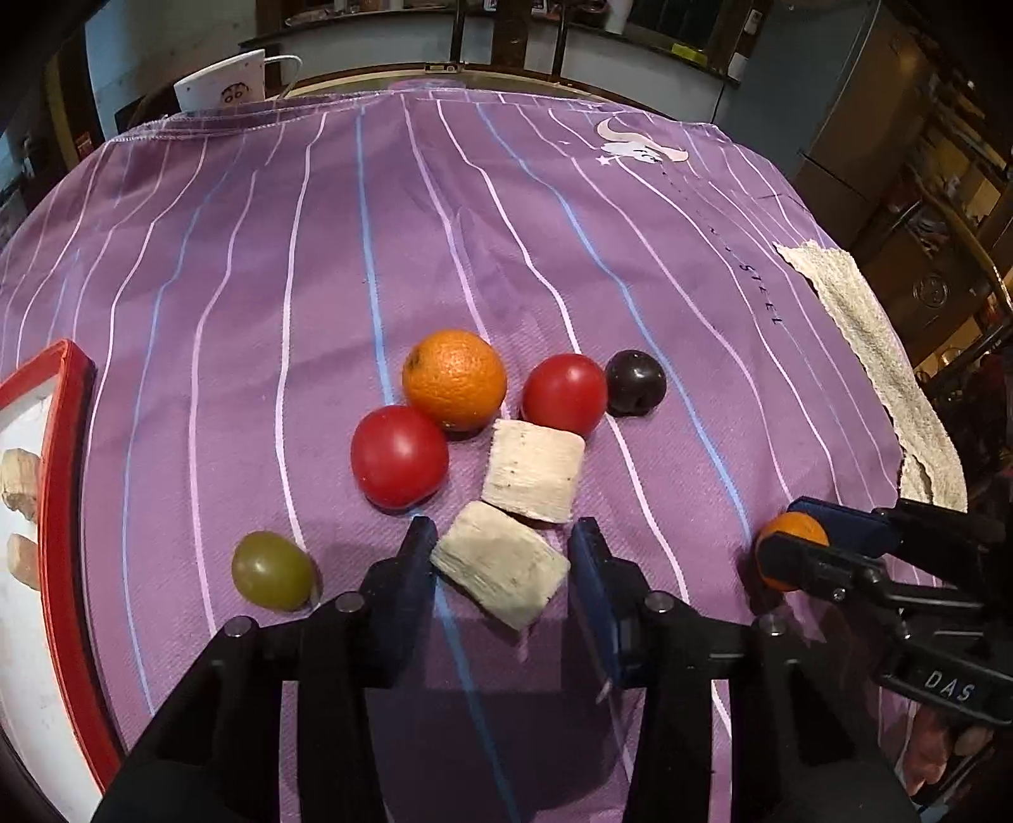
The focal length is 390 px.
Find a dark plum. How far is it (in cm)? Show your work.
Pixel: (634, 383)
Endpoints: (634, 349), (638, 416)
Apparent size = √((638 − 634)² + (416 − 349)²) = 67 px
Physical size ≈ 2.7 cm
Distance from the camera = focal length × physical size / apparent size = 390 × 2.7 / 67 = 15.7 cm
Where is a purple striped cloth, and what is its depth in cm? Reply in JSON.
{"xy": [315, 284], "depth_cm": 16.3}
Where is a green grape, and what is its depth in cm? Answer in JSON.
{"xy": [273, 569], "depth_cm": 9.5}
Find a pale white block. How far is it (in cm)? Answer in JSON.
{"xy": [499, 573], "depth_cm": 10.2}
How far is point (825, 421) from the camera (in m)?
0.180
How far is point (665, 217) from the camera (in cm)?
23.0
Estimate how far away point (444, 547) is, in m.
0.106
